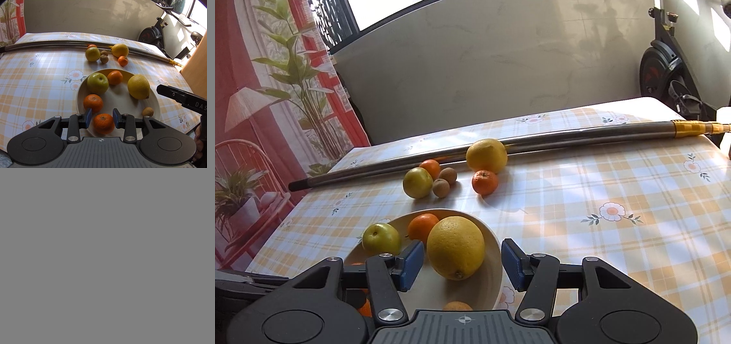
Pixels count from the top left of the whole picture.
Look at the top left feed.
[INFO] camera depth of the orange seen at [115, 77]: 24.2cm
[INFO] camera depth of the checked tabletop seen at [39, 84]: 21.6cm
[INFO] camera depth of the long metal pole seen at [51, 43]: 31.5cm
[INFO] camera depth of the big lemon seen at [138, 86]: 21.2cm
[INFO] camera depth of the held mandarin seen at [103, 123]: 13.3cm
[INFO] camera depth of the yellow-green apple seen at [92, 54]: 28.2cm
